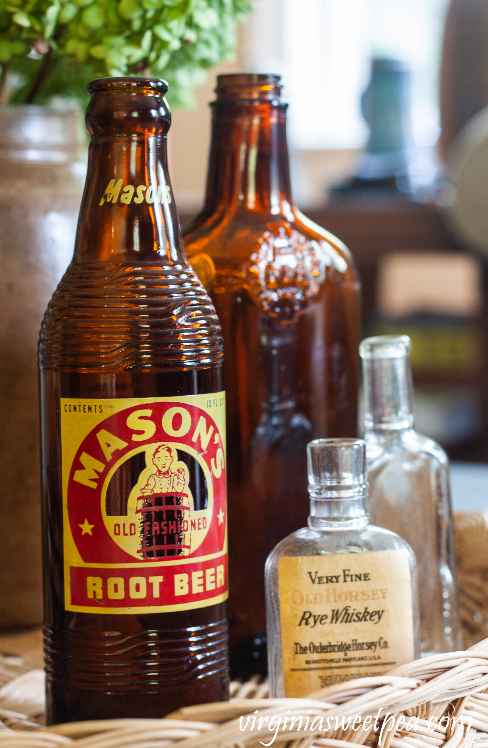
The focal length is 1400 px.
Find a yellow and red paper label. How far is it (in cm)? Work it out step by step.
Position in the image: (144, 502)
Opposite edges: (143, 612), (144, 398)
Span in pixels = √((144 − 143)² + (612 − 398)²) = 214 px
Real span ≈ 7.8 cm
Distance = focal length × real span ÷ span in pixels = 1400 × 7.8 ÷ 214 = 51.0 cm
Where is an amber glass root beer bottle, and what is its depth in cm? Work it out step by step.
Position in the image: (134, 441)
Opposite edges: (129, 78), (134, 715)
Span in pixels = √((134 − 129)² + (715 − 78)²) = 637 px
Real span ≈ 23.4 cm
Distance = focal length × real span ÷ span in pixels = 1400 × 23.4 ÷ 637 = 51.4 cm
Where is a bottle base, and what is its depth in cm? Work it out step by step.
Position in the image: (126, 701)
Opposite edges: (47, 707), (228, 693)
Span in pixels = √((228 − 47)² + (707 − 693)²) = 182 px
Real span ≈ 6.7 cm
Distance = focal length × real span ÷ span in pixels = 1400 × 6.7 ÷ 182 = 51.5 cm
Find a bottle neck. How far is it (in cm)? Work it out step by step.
Position in the image: (127, 182)
Opposite edges: (129, 80), (132, 262)
Span in pixels = √((132 − 129)² + (262 − 80)²) = 182 px
Real span ≈ 6.8 cm
Distance = focal length × real span ÷ span in pixels = 1400 × 6.8 ÷ 182 = 52.3 cm
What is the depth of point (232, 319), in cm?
58.0
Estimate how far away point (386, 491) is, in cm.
60.7
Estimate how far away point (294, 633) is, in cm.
52.2
